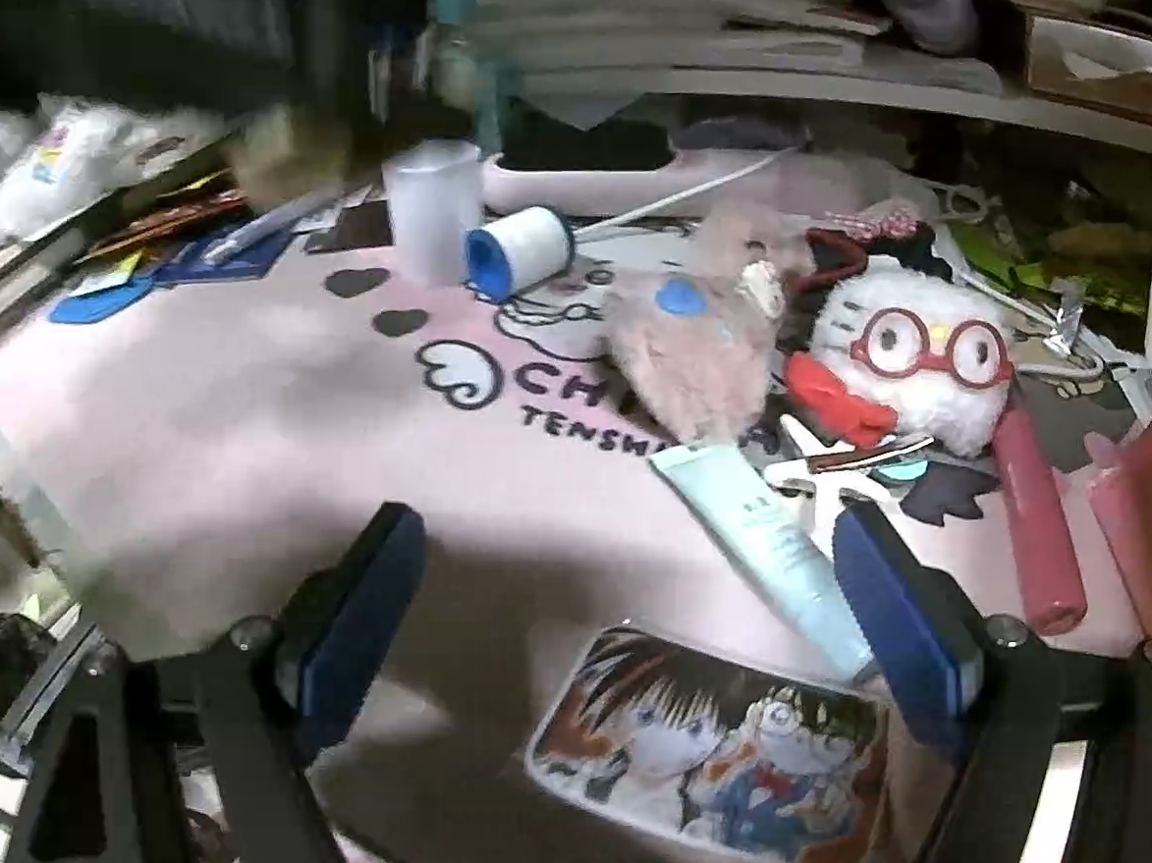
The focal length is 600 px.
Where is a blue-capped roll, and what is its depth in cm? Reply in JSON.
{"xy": [521, 249], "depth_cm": 22.0}
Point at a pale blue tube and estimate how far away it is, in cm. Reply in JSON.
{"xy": [766, 544], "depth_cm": 13.2}
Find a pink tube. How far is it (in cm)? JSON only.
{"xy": [1041, 514], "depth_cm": 13.4}
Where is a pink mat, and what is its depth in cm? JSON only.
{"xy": [260, 426], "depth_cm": 16.8}
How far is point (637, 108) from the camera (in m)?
0.286
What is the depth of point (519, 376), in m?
0.197
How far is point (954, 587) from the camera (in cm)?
8.2
